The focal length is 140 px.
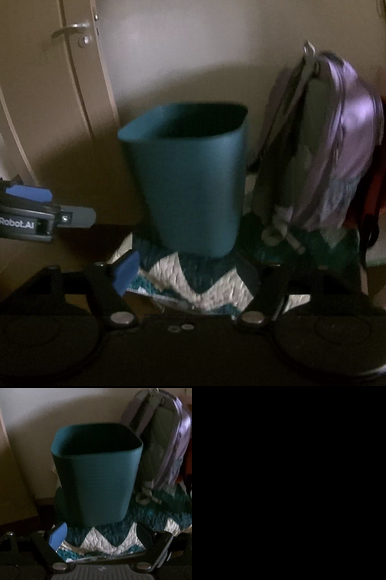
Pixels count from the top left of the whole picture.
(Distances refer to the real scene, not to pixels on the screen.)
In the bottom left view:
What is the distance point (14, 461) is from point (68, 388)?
0.456m

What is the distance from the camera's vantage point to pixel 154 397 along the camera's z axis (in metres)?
0.413

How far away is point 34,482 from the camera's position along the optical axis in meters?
0.872

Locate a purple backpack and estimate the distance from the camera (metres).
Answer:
(166, 443), 0.423 metres

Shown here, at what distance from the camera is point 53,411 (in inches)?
24.12

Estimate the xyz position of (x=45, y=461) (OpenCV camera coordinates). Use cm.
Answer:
(-29.3, -13.4, 78.9)

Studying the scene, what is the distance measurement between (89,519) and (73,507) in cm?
7.0

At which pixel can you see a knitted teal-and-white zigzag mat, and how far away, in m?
(109,540), 0.449 m

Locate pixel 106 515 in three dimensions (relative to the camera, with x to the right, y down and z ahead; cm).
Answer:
(3.2, 9.8, 43.6)

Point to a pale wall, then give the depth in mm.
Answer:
[69, 397], 579 mm

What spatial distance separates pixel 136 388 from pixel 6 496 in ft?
3.124

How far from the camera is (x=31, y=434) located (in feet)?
2.200

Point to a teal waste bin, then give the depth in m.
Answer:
[97, 475], 0.314 m

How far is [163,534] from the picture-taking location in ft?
0.299

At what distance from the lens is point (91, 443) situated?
493 millimetres

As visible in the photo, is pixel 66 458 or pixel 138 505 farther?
pixel 138 505

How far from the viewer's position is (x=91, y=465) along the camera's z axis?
29.3 cm

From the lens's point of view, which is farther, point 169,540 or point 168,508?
point 168,508

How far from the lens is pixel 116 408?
0.639 m

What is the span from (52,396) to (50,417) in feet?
0.352

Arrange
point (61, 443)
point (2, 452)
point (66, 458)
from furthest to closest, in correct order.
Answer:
1. point (2, 452)
2. point (61, 443)
3. point (66, 458)
